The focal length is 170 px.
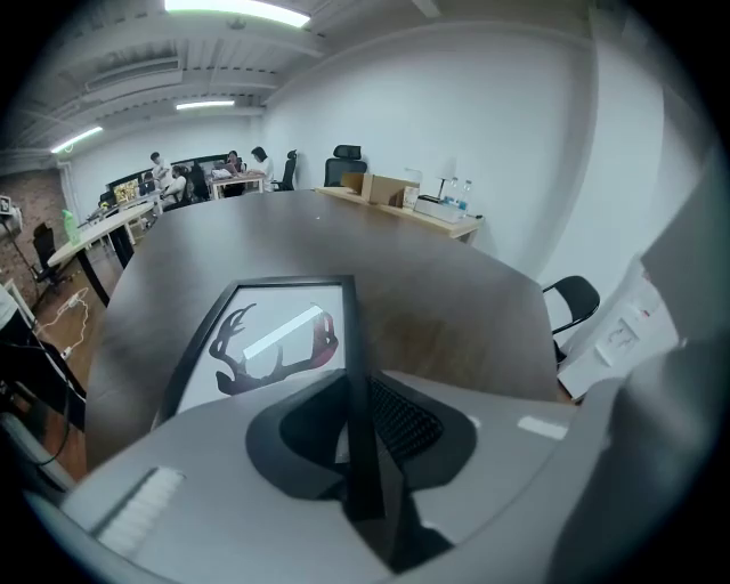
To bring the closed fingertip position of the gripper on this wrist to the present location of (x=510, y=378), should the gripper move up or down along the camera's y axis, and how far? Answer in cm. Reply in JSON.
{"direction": "down", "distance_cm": 3.8}

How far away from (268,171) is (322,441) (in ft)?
9.248

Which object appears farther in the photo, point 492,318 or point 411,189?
point 411,189

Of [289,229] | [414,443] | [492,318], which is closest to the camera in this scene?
[414,443]

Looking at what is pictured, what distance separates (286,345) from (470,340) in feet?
0.600

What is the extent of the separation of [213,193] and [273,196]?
1873 millimetres

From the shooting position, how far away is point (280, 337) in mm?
128

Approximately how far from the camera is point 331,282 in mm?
164

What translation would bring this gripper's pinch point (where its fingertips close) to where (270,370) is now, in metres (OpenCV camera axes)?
(-0.077, 0.007, 0.003)

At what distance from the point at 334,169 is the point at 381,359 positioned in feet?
6.470

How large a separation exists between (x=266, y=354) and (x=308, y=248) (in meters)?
0.190

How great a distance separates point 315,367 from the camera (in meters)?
0.115

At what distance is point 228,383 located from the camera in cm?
10.4

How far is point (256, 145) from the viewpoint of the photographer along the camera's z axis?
8.749ft

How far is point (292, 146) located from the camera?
6.900 ft

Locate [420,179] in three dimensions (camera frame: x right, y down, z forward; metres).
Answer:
(0.363, -0.705, 0.975)

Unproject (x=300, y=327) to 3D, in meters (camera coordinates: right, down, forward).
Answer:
(-0.051, 0.032, 0.134)

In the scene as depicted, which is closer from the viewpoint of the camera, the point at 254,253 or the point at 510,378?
the point at 510,378

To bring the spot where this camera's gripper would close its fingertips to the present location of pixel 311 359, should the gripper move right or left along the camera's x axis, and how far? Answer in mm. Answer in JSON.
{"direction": "left", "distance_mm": 46}

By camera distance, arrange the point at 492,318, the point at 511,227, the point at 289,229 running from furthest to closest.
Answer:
1. the point at 511,227
2. the point at 289,229
3. the point at 492,318

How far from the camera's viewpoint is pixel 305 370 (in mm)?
114

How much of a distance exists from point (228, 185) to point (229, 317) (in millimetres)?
2919

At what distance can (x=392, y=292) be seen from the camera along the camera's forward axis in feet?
0.694

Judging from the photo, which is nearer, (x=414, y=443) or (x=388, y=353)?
(x=414, y=443)

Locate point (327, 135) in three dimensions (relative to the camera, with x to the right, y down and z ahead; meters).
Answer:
(-0.431, -1.849, 1.645)

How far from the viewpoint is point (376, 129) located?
4.213 ft

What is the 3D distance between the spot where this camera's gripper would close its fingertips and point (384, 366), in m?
0.031
